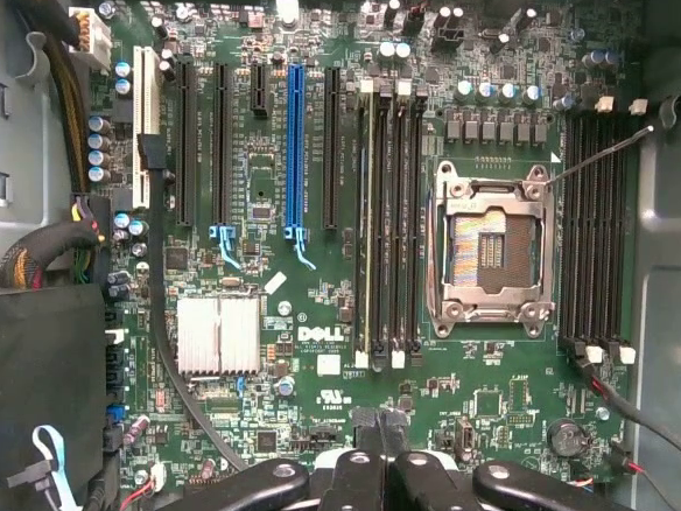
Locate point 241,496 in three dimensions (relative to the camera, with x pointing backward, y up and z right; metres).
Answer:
(-0.089, -0.047, -0.019)

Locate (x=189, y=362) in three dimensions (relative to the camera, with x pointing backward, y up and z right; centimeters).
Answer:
(-25.5, -5.9, -8.4)

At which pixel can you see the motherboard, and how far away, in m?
(271, 170), 0.265 m

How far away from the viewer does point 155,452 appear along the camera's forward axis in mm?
263

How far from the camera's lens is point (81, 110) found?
0.25m

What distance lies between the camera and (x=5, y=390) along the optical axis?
0.532 feet

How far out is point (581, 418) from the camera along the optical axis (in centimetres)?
27.6

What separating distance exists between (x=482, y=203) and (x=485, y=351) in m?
0.09

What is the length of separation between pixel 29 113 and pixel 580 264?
30.4 centimetres

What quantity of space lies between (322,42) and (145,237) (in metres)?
0.15

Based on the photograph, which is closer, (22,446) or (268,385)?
(22,446)

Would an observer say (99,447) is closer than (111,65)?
Yes

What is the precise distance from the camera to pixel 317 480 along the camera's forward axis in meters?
0.10

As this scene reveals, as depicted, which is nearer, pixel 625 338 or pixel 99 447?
pixel 99 447

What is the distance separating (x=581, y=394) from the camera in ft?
0.90

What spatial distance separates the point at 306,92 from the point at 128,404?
206 millimetres

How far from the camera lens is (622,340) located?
0.27 meters

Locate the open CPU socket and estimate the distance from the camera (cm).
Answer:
(491,252), 26.9 cm

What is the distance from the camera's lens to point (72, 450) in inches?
8.08
